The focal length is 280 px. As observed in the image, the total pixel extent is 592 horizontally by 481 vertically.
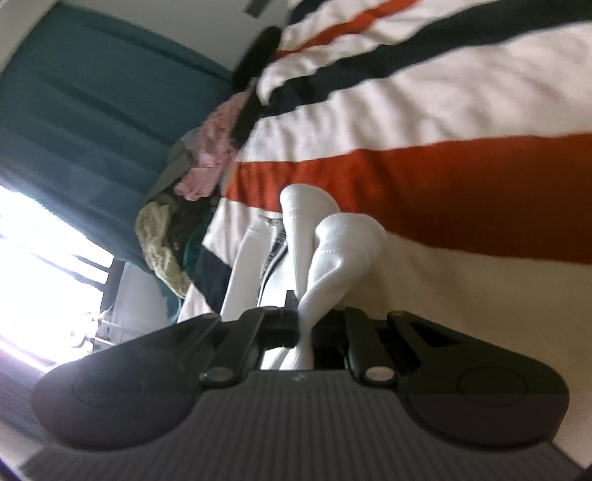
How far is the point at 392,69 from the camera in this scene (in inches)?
10.95

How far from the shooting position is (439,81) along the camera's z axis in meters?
0.210

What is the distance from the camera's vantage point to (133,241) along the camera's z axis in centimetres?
141.0

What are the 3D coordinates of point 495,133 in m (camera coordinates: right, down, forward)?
(0.137, -0.070, 0.152)

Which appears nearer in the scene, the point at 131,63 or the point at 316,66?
the point at 316,66

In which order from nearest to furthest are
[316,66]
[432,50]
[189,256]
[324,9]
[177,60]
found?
[432,50] → [316,66] → [324,9] → [189,256] → [177,60]

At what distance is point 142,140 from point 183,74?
541 mm

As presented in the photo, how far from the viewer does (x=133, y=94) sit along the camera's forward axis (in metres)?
1.378

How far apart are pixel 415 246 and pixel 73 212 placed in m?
1.776

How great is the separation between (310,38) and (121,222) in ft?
4.700

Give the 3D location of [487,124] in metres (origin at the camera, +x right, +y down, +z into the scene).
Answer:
(0.136, -0.079, 0.160)

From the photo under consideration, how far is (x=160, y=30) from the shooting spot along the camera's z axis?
4.336 feet

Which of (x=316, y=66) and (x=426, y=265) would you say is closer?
(x=426, y=265)

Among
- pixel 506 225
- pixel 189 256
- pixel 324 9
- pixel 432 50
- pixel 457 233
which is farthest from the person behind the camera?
pixel 189 256

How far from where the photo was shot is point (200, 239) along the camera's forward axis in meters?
1.189

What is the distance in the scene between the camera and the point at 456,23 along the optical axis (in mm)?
199

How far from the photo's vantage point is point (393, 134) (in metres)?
0.248

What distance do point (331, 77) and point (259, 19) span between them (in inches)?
46.99

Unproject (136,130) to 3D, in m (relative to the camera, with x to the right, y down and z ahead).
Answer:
(-1.036, -0.634, 1.419)

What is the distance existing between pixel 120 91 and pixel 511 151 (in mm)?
1969

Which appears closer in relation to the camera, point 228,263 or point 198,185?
point 228,263

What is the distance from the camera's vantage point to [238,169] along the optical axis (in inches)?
22.61

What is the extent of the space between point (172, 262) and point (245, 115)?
752 millimetres
